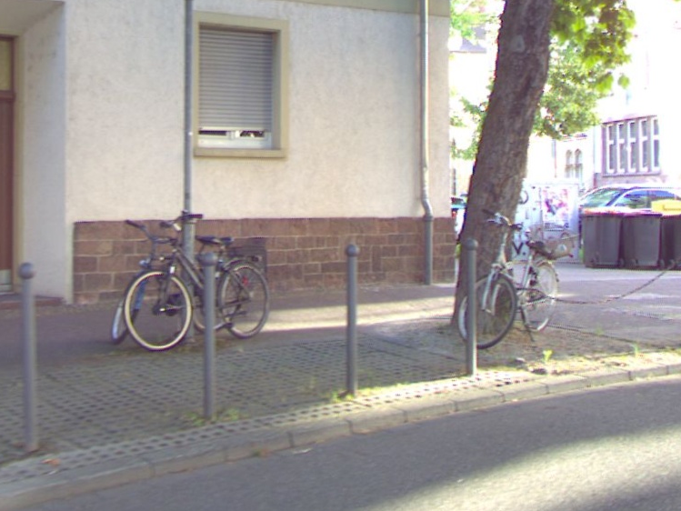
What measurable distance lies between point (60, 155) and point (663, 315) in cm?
693

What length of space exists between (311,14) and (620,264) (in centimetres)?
877

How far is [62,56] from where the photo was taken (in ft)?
32.8

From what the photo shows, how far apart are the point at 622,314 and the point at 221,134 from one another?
510cm

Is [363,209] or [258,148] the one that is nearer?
[258,148]

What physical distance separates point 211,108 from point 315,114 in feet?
5.01

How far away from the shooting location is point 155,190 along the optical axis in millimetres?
10832

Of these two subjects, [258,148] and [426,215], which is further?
[426,215]

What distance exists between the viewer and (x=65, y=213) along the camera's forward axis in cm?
1010

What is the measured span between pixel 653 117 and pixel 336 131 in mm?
35952

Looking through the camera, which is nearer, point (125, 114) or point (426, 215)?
point (125, 114)

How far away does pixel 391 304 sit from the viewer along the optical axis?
36.2ft

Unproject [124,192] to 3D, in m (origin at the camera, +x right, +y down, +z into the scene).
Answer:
(-2.58, -0.71, 10.56)

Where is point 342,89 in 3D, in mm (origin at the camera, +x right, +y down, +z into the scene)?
(19, -2184, 12428)

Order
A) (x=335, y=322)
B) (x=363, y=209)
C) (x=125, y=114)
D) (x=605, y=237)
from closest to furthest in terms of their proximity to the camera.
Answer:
(x=335, y=322) < (x=125, y=114) < (x=363, y=209) < (x=605, y=237)

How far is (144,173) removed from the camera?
10754 mm

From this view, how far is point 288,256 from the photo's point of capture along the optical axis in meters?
12.0

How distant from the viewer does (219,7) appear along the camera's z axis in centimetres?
1118

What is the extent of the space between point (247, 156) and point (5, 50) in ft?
11.1

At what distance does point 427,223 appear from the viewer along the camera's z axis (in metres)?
13.2

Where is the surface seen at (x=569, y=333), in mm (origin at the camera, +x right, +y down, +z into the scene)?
(2157, 698, 9341)

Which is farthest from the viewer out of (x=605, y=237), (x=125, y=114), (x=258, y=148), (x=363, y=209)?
(x=605, y=237)

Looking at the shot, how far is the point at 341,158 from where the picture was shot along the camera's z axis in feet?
40.9
